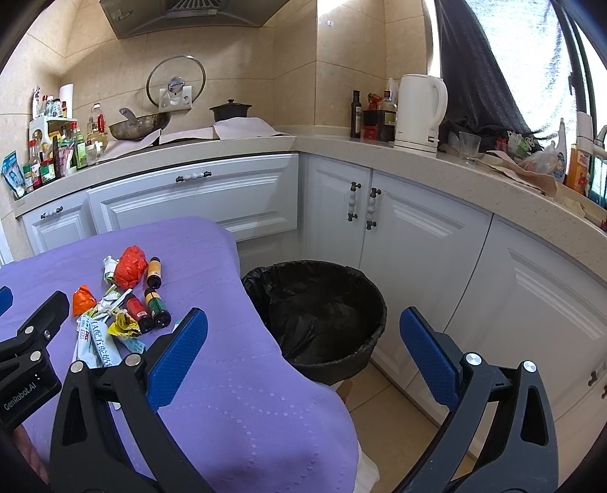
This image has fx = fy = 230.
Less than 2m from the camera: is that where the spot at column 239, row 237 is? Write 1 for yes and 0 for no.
1
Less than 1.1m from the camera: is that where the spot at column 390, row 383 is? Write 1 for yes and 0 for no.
1
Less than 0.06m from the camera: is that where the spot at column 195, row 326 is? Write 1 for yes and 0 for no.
0
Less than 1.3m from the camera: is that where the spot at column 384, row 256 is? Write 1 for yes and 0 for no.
1
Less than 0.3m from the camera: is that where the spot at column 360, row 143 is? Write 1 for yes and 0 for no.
0
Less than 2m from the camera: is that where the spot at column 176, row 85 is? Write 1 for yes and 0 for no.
1
